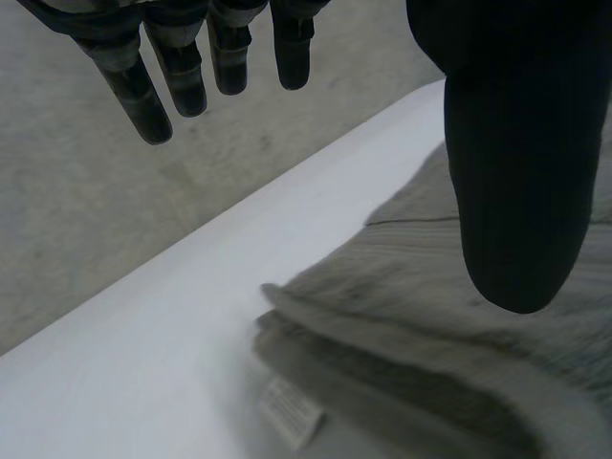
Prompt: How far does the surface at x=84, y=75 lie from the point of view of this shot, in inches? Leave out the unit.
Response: 22.2

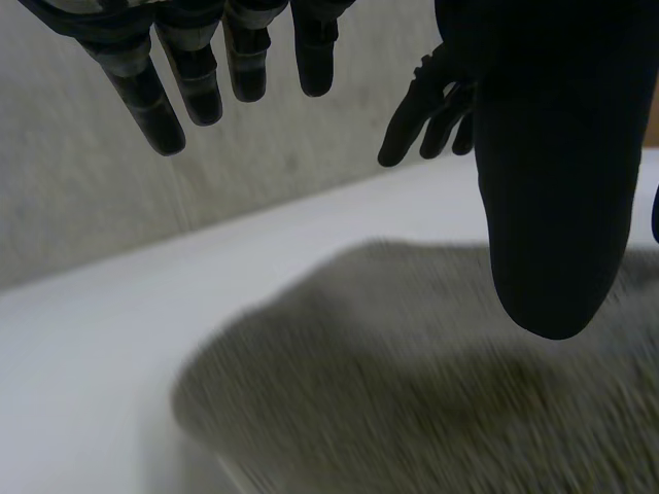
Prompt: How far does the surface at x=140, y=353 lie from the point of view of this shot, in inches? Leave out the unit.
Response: 13.0

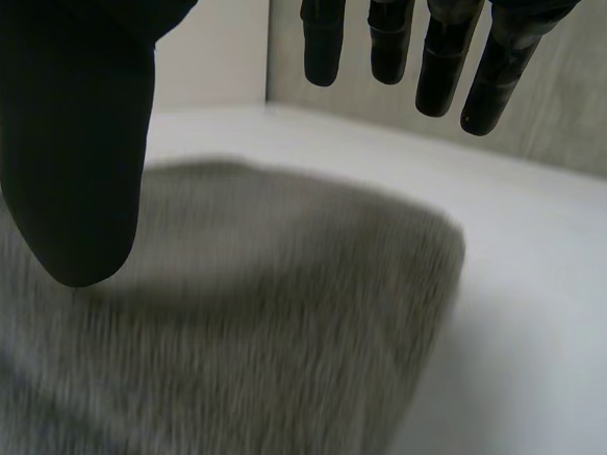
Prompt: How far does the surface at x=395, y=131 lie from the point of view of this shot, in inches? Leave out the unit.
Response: 28.9

